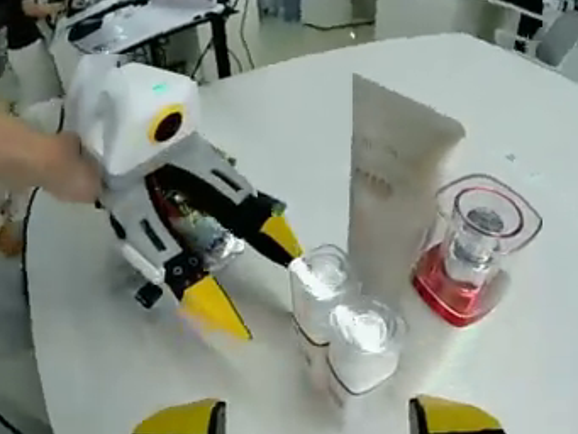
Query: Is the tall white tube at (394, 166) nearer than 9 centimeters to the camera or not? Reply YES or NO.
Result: NO
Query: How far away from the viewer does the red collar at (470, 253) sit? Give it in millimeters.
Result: 124
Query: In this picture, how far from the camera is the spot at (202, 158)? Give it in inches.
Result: 10.1
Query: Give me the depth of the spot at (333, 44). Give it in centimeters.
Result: 299.6
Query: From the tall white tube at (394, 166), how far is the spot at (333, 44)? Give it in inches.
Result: 128.1
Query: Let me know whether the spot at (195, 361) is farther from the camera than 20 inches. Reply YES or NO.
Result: NO
